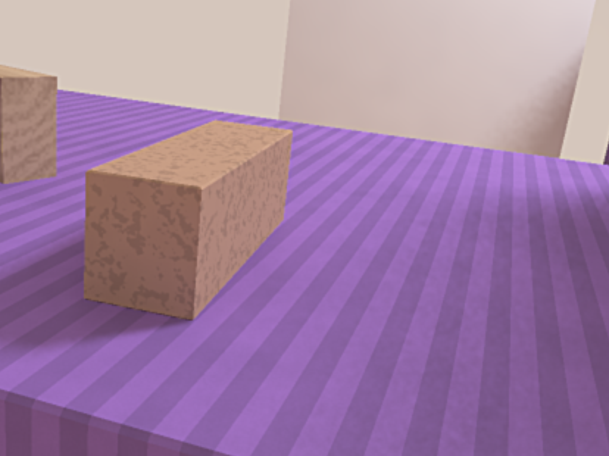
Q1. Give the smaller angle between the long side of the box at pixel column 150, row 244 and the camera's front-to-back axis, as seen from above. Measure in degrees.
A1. 10

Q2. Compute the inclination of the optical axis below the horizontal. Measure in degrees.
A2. 16

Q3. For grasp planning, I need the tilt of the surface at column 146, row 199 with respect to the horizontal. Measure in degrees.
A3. 90

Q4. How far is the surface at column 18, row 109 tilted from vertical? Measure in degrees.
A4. 0

